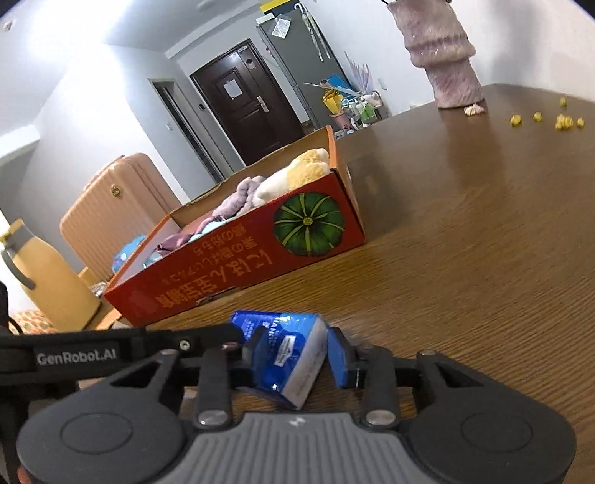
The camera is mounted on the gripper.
- Range to the box at (236, 266)?
- Approx. 261 millimetres.
- Range to the spot at pixel (283, 401)?
- Approx. 120 millimetres.
- Range to the spot at pixel (82, 180)?
- Approx. 2605 millimetres.
- Range to the spot at pixel (188, 105)?
- Approx. 3755 millimetres.
- Range to the spot at pixel (461, 220)?
- Approx. 199 millimetres.
- Range to the spot at pixel (309, 291)?
- Approx. 225 millimetres.
